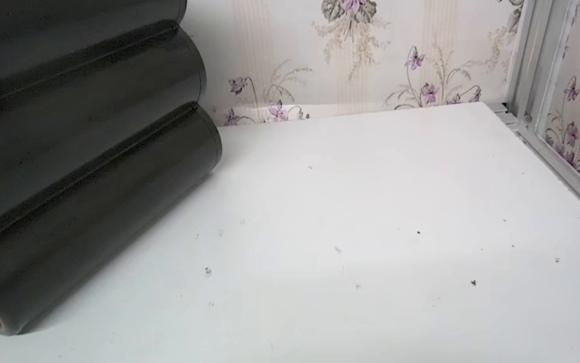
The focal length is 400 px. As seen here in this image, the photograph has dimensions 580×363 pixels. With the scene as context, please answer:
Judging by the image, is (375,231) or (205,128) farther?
(205,128)

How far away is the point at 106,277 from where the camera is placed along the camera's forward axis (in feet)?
0.960

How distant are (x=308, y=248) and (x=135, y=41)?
0.578 ft

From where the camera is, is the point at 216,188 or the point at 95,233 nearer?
the point at 95,233

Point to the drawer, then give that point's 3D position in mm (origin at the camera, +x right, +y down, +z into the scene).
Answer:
[12, 66], at (-136, -52, 223)

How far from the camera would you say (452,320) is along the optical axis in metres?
0.229

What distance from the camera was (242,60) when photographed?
47.6 centimetres

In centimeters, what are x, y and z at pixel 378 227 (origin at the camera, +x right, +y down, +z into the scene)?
(6.9, 3.4, 30.3)

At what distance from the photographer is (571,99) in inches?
16.39

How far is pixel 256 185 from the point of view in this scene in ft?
1.199

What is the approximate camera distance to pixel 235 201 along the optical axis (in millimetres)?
349

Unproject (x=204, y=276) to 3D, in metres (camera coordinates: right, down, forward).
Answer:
(-0.056, 0.061, 0.283)

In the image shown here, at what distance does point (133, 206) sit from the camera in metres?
0.297

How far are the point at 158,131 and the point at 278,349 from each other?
0.178m

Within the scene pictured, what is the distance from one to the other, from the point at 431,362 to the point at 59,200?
0.235 meters

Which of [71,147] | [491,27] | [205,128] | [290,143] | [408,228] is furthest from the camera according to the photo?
[491,27]

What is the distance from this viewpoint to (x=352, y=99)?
1.637 ft

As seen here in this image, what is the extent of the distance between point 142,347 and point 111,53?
0.171 metres
